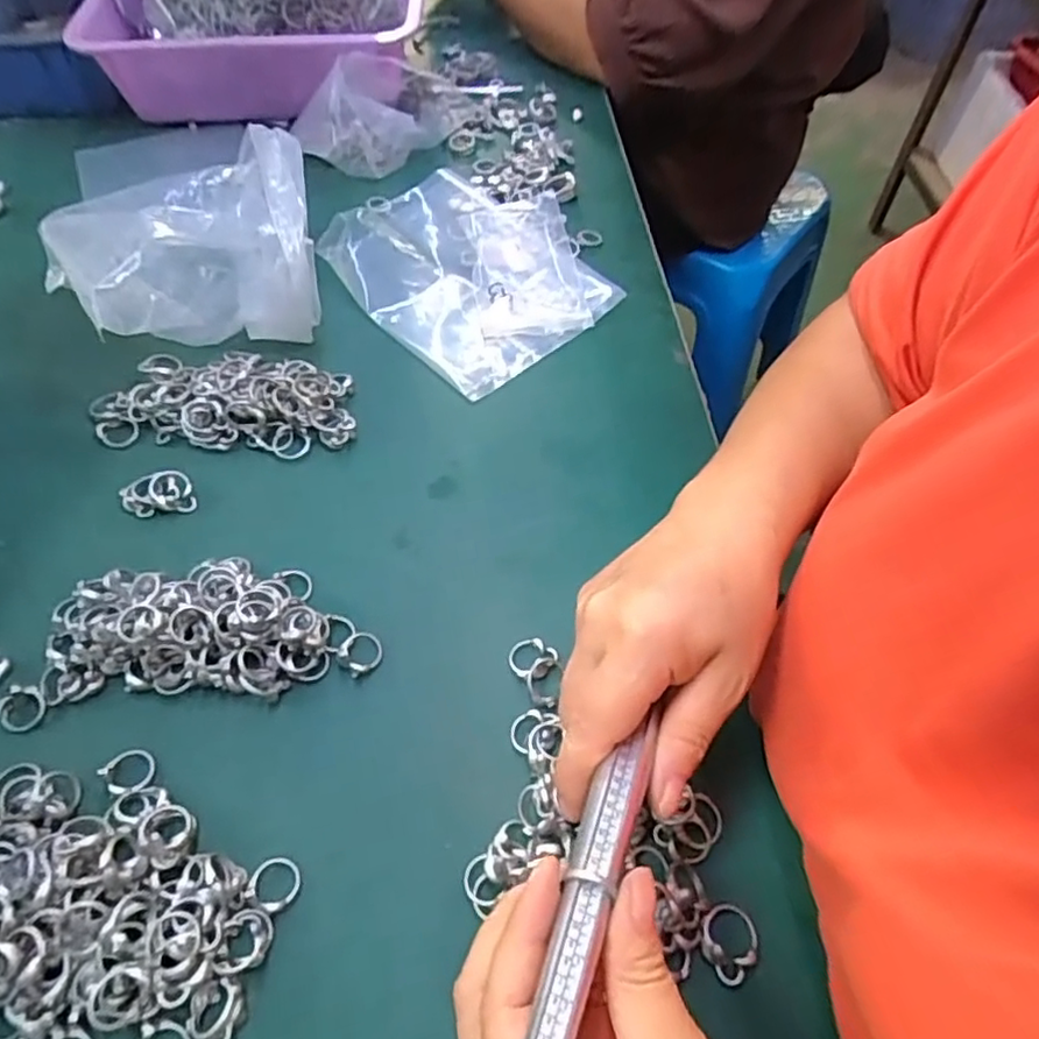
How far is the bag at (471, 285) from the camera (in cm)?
53.6
